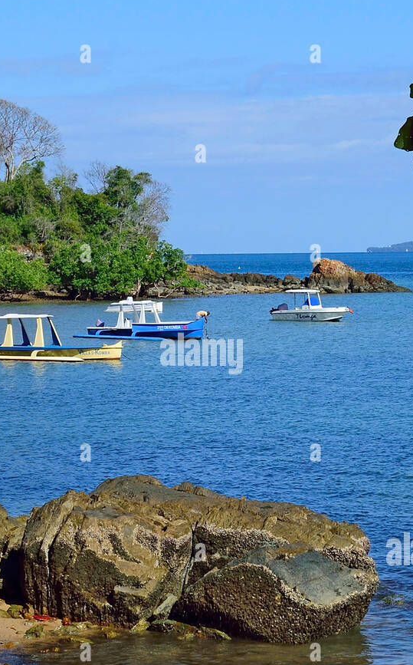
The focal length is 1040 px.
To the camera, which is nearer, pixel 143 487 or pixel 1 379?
pixel 143 487

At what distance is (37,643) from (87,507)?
7.23ft

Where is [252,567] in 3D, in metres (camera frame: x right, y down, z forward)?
(0.64, 3.29, 14.34)

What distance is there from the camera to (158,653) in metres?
14.1

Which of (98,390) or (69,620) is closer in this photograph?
(69,620)

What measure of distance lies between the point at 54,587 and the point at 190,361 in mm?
48606

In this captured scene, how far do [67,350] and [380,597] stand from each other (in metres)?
43.0

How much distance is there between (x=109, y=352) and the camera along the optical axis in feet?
194

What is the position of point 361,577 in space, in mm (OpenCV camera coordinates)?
(2254, 3568, 14946)

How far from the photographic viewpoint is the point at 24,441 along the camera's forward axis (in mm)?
33080

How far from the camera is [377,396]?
44.5 m

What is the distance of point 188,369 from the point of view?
2325 inches

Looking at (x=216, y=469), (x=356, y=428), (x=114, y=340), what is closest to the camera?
(x=216, y=469)

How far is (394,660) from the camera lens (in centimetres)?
1427

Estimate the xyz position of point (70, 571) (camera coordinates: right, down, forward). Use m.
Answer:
(-2.00, 3.49, 15.01)

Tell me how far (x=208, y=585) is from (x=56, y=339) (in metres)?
46.3

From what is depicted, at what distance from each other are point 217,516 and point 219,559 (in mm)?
720

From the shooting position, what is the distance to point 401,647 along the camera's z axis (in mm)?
14839

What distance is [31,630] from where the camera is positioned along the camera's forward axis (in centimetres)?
1460

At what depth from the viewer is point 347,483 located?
25646mm

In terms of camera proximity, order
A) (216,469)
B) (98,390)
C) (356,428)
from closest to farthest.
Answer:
(216,469) < (356,428) < (98,390)

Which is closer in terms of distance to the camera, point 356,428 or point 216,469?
point 216,469

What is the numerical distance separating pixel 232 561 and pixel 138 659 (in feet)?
6.30
